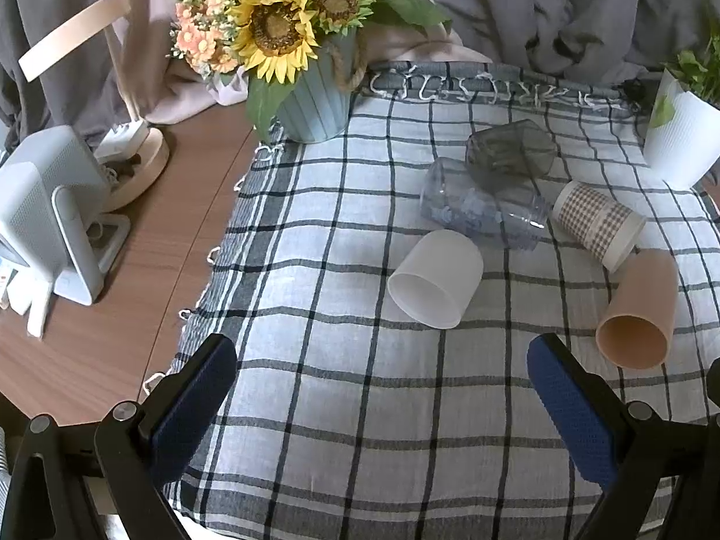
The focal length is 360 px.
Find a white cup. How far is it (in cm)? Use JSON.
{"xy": [435, 277], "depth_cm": 26.7}
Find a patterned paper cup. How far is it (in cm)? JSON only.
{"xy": [597, 223], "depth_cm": 30.7}
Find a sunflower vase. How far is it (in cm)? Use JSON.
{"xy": [315, 102], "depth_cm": 41.9}
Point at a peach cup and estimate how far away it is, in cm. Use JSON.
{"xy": [640, 310], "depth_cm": 22.8}
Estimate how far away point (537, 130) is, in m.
0.395
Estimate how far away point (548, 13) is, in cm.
41.5
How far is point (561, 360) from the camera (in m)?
0.088
